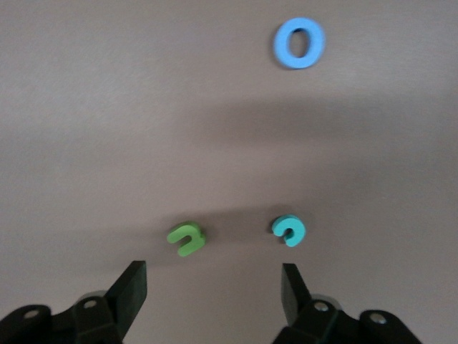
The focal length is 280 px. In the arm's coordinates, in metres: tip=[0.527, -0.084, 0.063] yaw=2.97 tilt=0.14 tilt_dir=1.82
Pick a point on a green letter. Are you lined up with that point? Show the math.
Green letter: pixel (197, 241)
Spot straight below the gripper: (213, 233)
Offset right in the image ≈ -0.014 m
Offset up in the image ≈ -0.002 m
Image right, in the arm's axes = (cos(yaw), sin(yaw)) = (cos(2.97), sin(2.97)) = (-0.985, 0.171)
Image up, in the arm's axes = (-sin(yaw), cos(yaw)) = (-0.171, -0.985)
Move = offset right × image right + offset up × image up = -0.014 × (-0.985, 0.171) + (-0.002) × (-0.171, -0.985) = (0.014, 0.000) m
New position = tip + move = (0.527, -0.084) + (0.014, 0.000) = (0.541, -0.084) m
Distance to move = √(0.014² + 0.000²) = 0.014 m
Lined up (within 0.02 m)? 0.014 < 0.02, so yes
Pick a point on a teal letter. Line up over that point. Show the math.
Teal letter: pixel (290, 231)
Spot straight below the gripper: (213, 233)
Offset right in the image ≈ 0.063 m
Offset up in the image ≈ -0.001 m
Image right, in the arm's axes = (cos(yaw), sin(yaw)) = (cos(2.97), sin(2.97)) = (-0.985, 0.171)
Image up, in the arm's axes = (-sin(yaw), cos(yaw)) = (-0.171, -0.985)
Move = offset right × image right + offset up × image up = 0.063 × (-0.985, 0.171) + (-0.001) × (-0.171, -0.985) = (-0.062, 0.012) m
New position = tip + move = (0.527, -0.084) + (-0.062, 0.012) = (0.465, -0.072) m
Distance to move = √((-0.062)² + 0.012²) = 0.063 m
Lined up before the move (within 0.02 m)? 0.063 ≥ 0.02, so no
